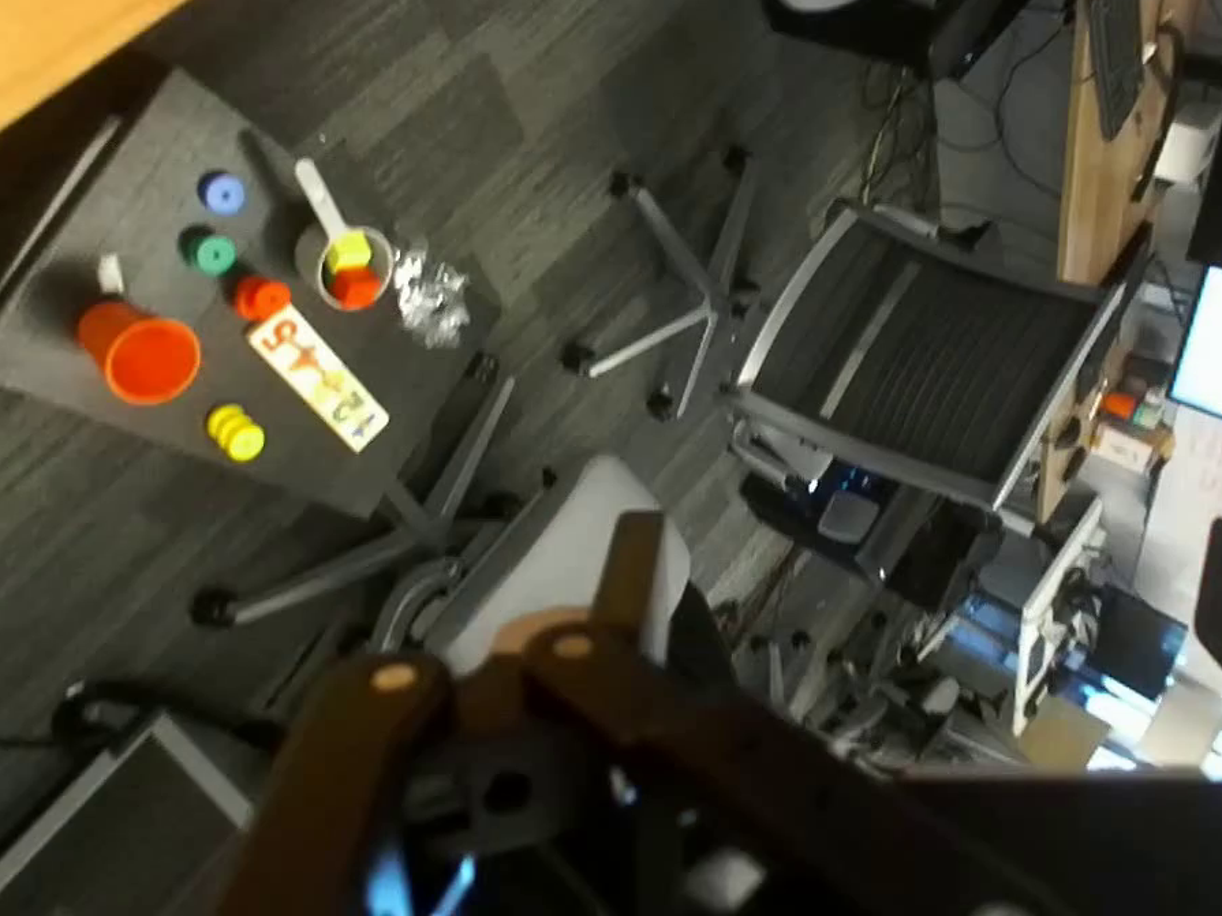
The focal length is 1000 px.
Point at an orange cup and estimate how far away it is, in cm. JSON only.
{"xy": [142, 347], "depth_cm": 86.9}
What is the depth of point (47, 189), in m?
0.86
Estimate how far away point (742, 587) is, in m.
3.18
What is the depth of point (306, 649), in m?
1.74
